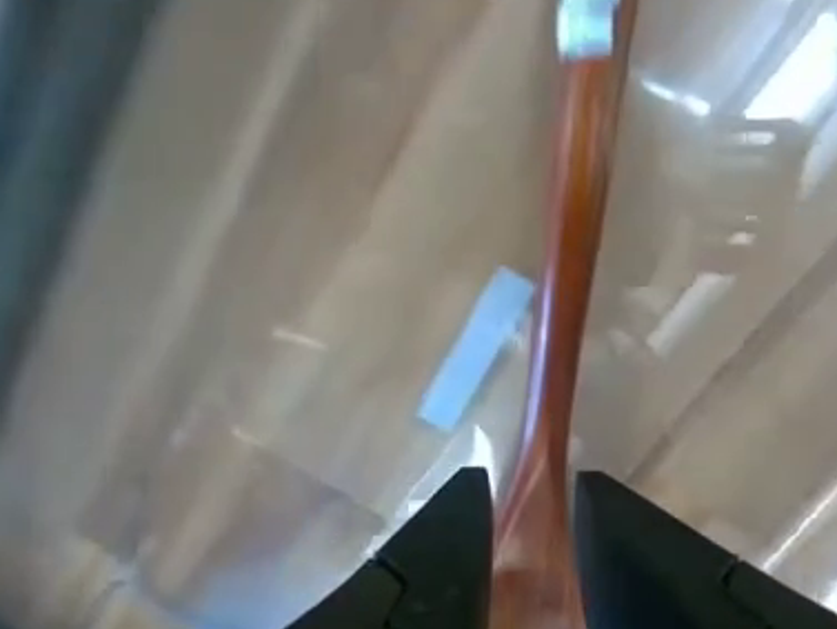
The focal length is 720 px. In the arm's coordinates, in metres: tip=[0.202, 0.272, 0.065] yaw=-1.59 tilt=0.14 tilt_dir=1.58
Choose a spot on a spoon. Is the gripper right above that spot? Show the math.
Spoon: at (578, 301)
Going straight down, the gripper lands at: (549, 357)
Error right in the picture ~ 0.007 m
Error up in the picture ~ 0.014 m
Picture right, in the arm's axes = (cos(yaw), sin(yaw)) = (cos(-1.59), sin(-1.59)) = (-0.019, -1.000)
Picture up, in the arm's axes = (-sin(yaw), cos(yaw)) = (1.000, -0.019)
Move = error right * picture right + error up * picture up = 0.007 * (-0.019, -1.000) + 0.014 * (1.000, -0.019) = (0.014, -0.007) m
New position = tip + move = (0.202, 0.272) + (0.014, -0.007) = (0.216, 0.265) m
Length of the move = sqrt(0.014**2 + (-0.007)**2) = 0.016 m
Lined up (within 0.02 m)? 0.016 < 0.02, so yes
